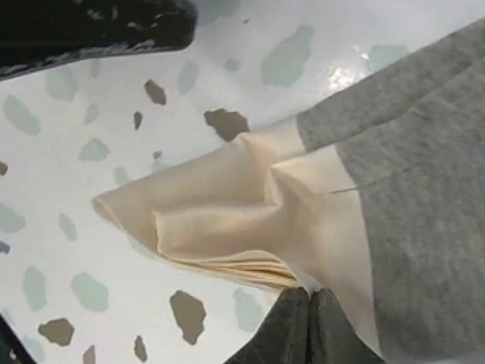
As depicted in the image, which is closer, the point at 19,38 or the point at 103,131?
the point at 19,38

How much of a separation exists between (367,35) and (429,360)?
9.4 cm

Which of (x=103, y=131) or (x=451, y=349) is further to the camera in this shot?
(x=103, y=131)

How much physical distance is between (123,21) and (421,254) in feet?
0.315

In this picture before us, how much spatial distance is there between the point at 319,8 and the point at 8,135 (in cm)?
14.2

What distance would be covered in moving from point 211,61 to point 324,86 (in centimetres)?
4.1

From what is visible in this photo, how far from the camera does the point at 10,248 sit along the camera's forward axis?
26.9cm

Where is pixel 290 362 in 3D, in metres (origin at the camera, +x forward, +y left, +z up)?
(0.094, -0.007, -0.028)

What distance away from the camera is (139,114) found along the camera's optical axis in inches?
8.80

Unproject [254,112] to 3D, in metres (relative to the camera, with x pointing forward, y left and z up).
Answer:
(0.198, -0.004, 0.022)

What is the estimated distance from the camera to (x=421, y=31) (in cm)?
16.7

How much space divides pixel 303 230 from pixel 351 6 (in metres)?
0.065

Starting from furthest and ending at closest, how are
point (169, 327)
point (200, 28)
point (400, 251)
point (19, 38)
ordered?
point (169, 327)
point (200, 28)
point (400, 251)
point (19, 38)

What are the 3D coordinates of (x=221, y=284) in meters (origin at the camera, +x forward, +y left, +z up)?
(0.214, 0.007, -0.035)

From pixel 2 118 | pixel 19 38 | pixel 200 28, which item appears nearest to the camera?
pixel 19 38

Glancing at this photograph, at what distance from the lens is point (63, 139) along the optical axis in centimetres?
24.4

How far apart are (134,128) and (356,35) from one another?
0.288ft

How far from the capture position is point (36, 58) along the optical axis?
150 millimetres

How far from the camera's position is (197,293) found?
21.9cm

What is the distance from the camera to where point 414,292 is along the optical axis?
0.541 feet

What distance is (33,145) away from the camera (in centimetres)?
25.3

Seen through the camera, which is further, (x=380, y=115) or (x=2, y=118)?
(x=2, y=118)

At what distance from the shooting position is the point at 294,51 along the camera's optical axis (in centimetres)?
18.8
